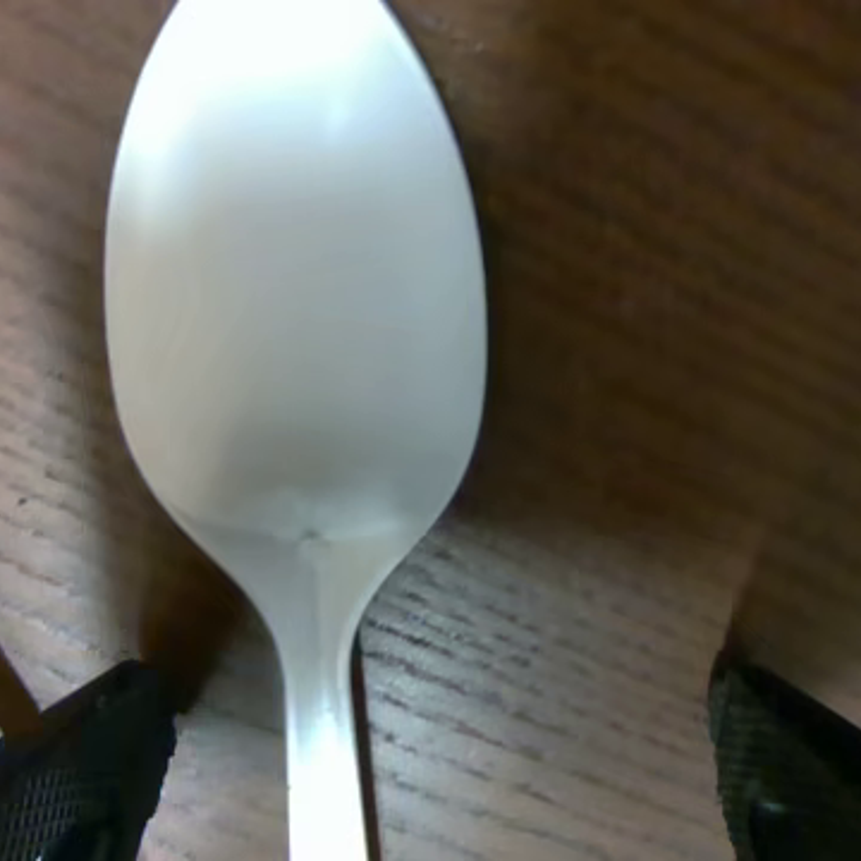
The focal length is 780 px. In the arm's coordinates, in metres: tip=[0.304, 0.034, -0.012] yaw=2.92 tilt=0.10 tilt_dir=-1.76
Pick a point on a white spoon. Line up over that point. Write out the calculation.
White spoon: at (295, 266)
Going straight down, the gripper lands at: (423, 702)
Gap right in the image ~ -0.012 m
Gap up in the image ~ 0.054 m
Image right, in the arm's axes = (cos(yaw), sin(yaw)) = (cos(2.92), sin(2.92)) = (-0.976, 0.220)
Image up, in the arm's axes = (-sin(yaw), cos(yaw)) = (-0.220, -0.976)
Move = gap right * image right + gap up * image up = -0.012 * (-0.976, 0.220) + 0.054 * (-0.220, -0.976) = (0.000, -0.055) m
New position = tip + move = (0.304, 0.034) + (0.000, -0.055) = (0.304, -0.021) m
Length of the move = sqrt(0.000**2 + (-0.055)**2) = 0.055 m
Already lined up (within 0.02 m)? 0.055 >= 0.02, so no
